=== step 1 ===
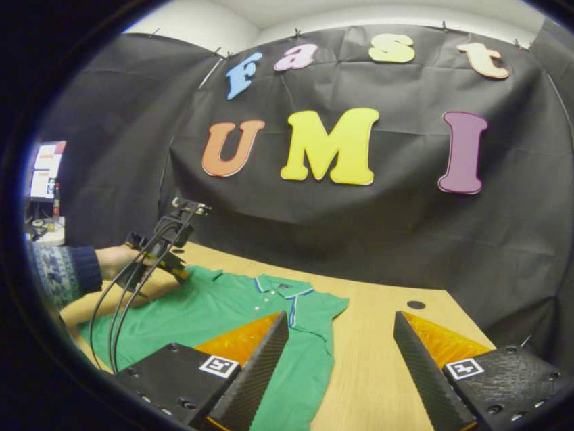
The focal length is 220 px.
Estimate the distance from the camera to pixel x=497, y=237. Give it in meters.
approximately 0.402 meters
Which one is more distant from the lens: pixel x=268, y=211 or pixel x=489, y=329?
pixel x=268, y=211
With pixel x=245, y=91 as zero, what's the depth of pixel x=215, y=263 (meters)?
approximately -0.192 meters
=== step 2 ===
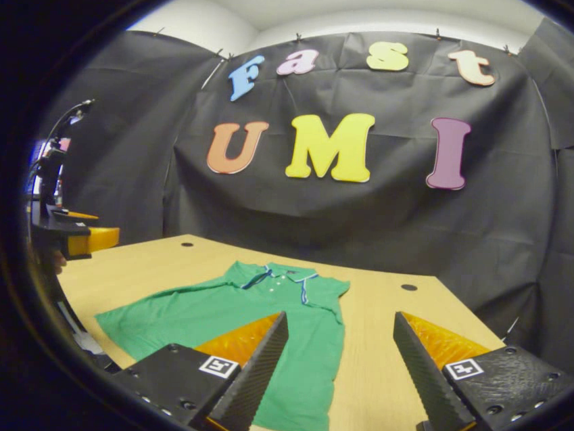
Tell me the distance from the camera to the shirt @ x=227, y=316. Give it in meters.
approximately 0.393 meters
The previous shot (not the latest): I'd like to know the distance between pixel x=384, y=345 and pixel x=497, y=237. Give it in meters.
approximately 0.500 meters
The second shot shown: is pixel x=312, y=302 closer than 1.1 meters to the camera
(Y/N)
Y
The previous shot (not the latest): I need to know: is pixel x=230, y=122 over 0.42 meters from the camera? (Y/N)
Y
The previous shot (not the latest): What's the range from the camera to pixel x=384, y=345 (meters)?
approximately 0.310 meters
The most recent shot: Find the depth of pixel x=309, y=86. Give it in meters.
approximately 0.832 meters
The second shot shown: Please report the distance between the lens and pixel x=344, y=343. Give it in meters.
approximately 0.320 meters
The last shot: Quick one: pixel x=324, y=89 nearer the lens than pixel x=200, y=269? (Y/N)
N
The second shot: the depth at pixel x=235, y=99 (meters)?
approximately 1.006 meters
